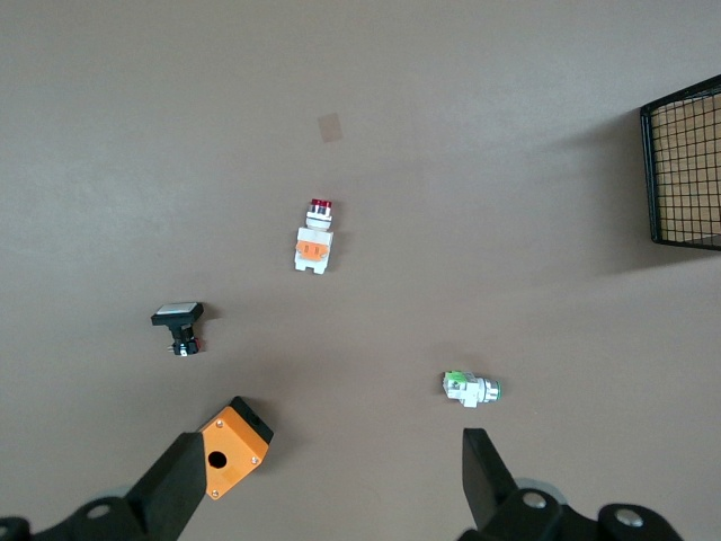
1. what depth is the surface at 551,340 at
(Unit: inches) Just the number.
21.0
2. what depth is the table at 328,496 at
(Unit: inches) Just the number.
22.6
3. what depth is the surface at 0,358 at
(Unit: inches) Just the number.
21.7
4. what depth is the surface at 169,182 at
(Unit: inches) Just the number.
20.1
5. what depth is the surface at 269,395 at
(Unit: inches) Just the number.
21.7
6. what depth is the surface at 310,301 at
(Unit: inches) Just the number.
20.9
